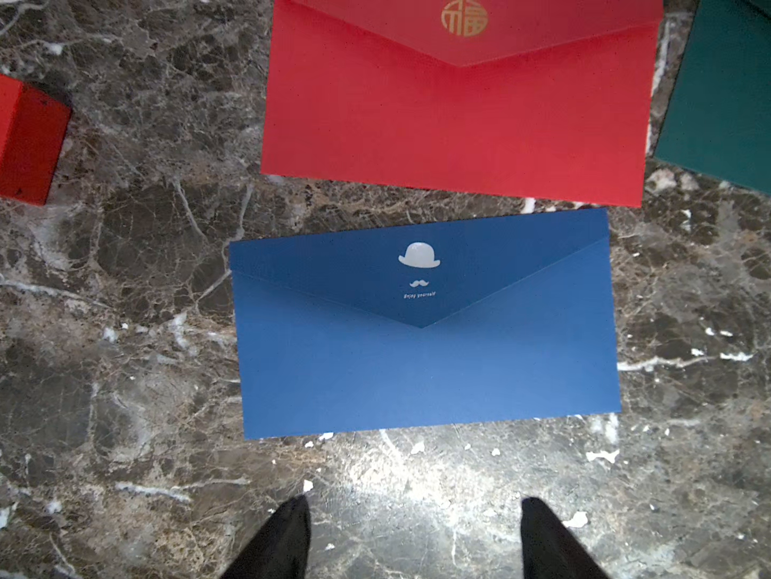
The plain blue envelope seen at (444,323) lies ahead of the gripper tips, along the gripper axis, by 12.1 centimetres.
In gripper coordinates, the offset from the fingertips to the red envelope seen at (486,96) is 4.7 centimetres right, 9.8 centimetres up and 17.4 centimetres forward.
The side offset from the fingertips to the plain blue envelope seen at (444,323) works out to 2.3 centimetres right.
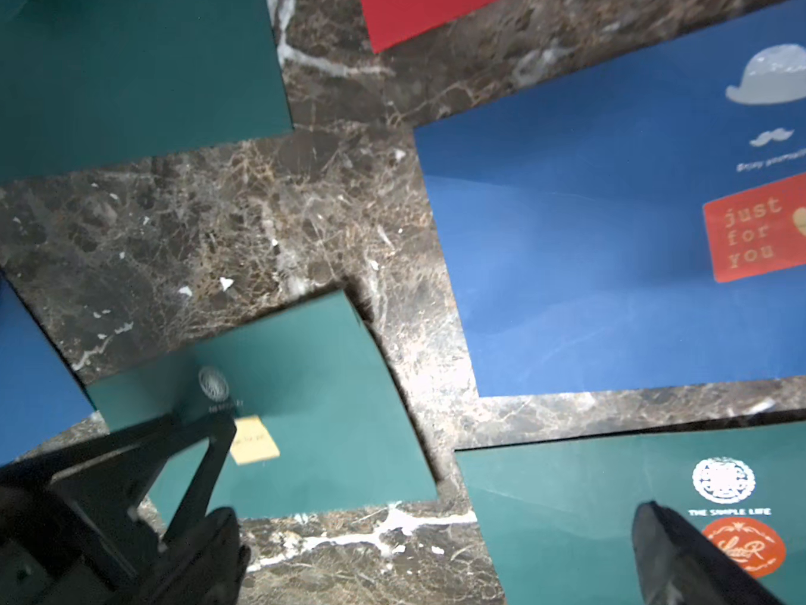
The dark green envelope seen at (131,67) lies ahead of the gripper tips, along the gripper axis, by 13.4 centimetres.
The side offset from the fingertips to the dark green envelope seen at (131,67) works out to 13.6 centimetres left.
